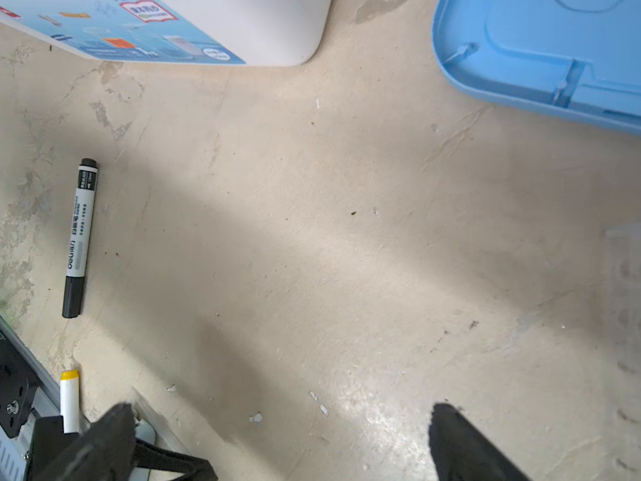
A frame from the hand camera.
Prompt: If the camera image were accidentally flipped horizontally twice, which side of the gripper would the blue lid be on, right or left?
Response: right

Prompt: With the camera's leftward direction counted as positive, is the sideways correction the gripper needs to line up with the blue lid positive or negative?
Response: negative

